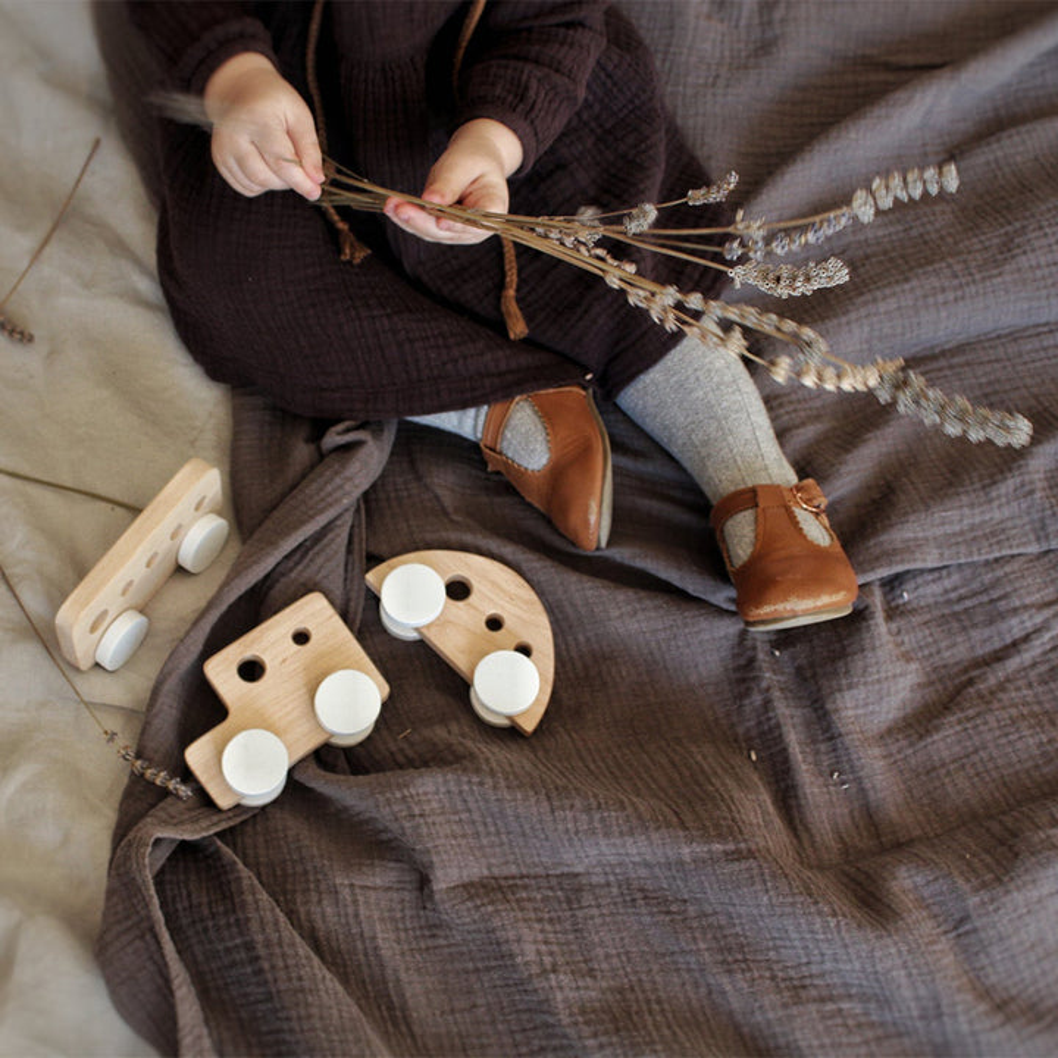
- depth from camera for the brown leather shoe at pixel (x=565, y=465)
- 101.6 cm
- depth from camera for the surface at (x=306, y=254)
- 100.0 cm
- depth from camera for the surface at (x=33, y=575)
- 95.7 cm
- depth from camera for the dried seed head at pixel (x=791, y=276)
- 78.1 cm
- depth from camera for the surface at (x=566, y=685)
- 100.0 cm
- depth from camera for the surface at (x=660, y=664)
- 100.5 cm
